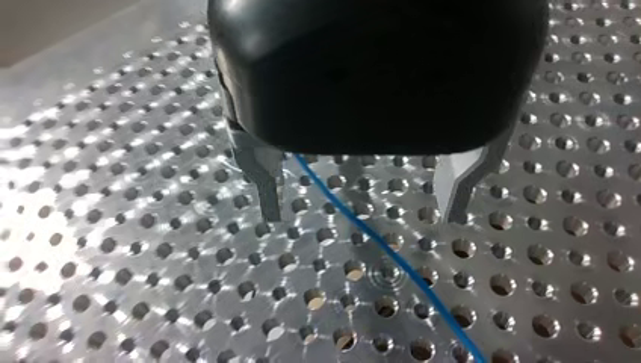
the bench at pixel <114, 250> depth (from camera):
210 millimeters
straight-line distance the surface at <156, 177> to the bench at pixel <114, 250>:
41 millimeters
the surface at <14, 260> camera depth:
215 millimeters
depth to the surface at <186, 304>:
191 millimeters
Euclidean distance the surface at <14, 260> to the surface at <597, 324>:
248 millimeters
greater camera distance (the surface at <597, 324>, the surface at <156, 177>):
The surface at <156, 177>
